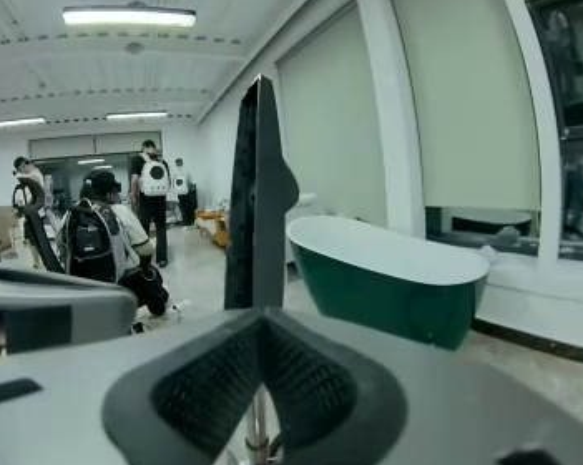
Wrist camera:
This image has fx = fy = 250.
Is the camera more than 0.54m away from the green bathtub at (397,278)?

Yes

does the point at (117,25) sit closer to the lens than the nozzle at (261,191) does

No

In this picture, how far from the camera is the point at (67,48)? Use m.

1.62

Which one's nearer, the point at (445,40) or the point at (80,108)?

point at (445,40)

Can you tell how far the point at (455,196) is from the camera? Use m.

1.50

